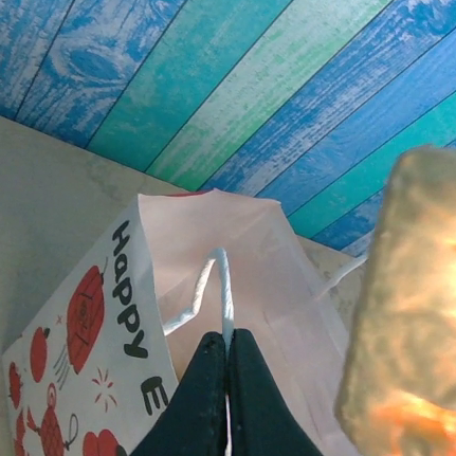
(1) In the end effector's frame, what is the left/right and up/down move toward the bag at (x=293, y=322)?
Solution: 4.4 cm to the right, then 11.7 cm down
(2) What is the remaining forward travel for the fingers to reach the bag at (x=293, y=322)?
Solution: 13.8 cm
